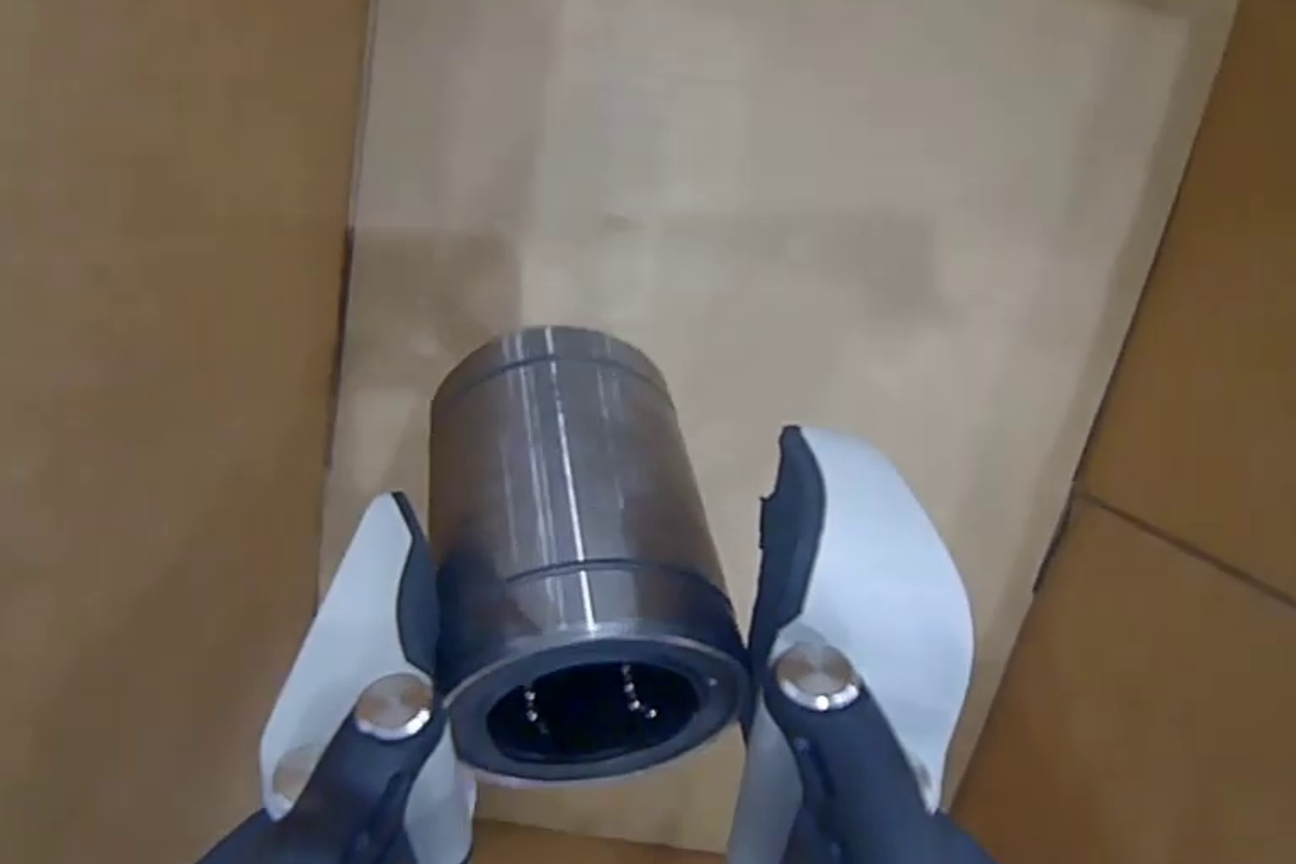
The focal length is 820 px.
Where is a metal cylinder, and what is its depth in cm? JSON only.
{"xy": [574, 553], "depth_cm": 11.4}
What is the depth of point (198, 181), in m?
0.125
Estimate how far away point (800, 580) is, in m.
0.098
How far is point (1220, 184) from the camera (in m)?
0.197
